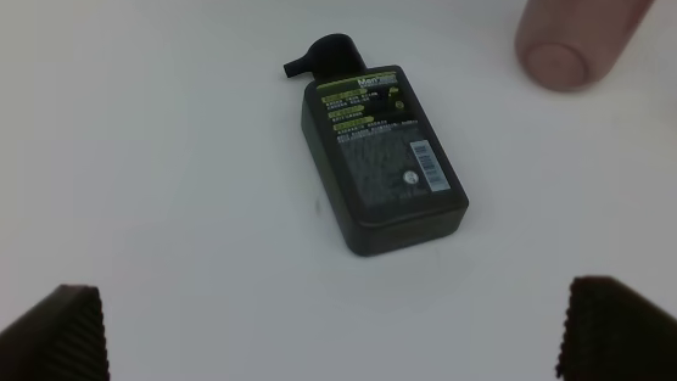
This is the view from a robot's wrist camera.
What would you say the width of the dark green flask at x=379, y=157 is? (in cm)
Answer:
6.7 cm
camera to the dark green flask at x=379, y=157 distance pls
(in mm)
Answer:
395 mm
